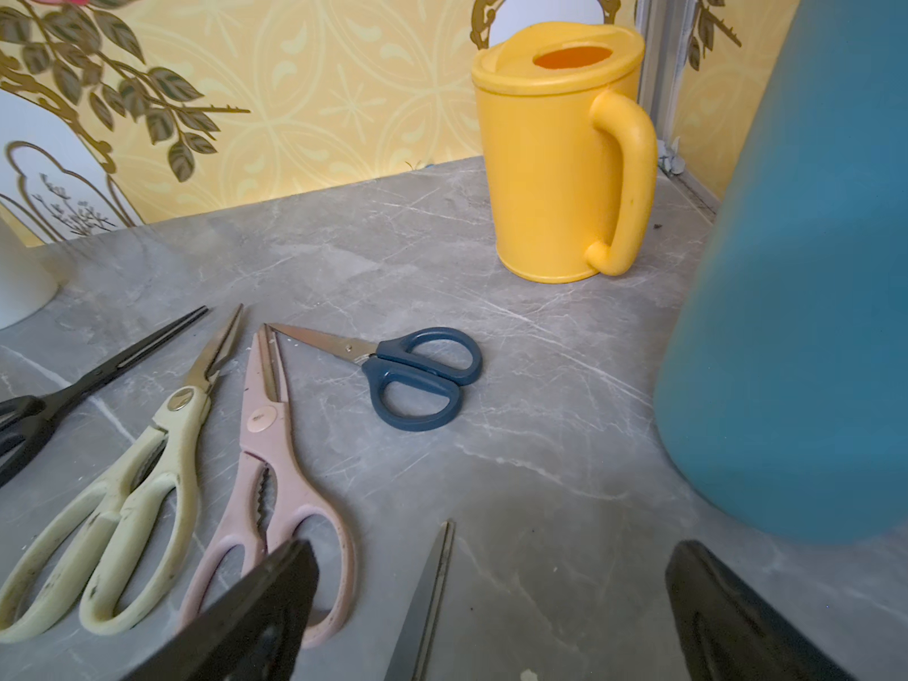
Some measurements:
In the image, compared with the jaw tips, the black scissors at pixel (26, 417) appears higher.
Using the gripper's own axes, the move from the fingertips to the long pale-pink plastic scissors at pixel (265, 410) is 13.1 cm to the left, 4.9 cm down and 12.5 cm forward.
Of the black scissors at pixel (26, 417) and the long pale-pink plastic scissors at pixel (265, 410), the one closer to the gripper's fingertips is the long pale-pink plastic scissors.
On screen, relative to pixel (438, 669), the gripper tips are higher.
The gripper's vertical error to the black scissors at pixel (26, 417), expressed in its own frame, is 6.3 cm down.
